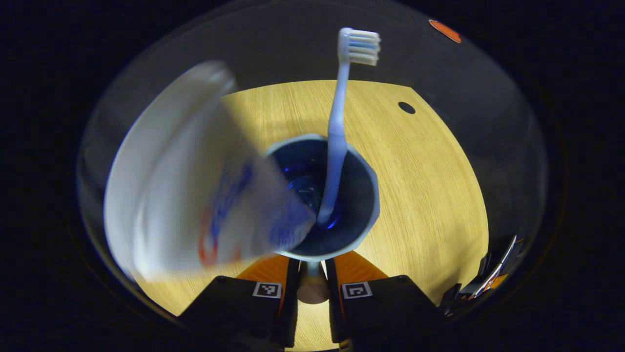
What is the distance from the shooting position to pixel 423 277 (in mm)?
160

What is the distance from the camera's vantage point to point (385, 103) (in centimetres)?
28.3

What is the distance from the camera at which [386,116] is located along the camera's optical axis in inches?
10.58

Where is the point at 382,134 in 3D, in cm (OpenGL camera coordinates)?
(13.0, 9.3, -25.3)

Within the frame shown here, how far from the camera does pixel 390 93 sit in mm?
299

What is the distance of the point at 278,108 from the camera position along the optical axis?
10.19 inches

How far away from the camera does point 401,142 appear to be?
0.821ft

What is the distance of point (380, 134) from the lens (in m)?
0.25

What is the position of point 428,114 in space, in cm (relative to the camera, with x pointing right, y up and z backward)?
(30.9, 19.3, -29.1)

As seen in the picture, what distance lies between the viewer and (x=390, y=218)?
20.3 cm

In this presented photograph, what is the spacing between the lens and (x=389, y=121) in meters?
0.27
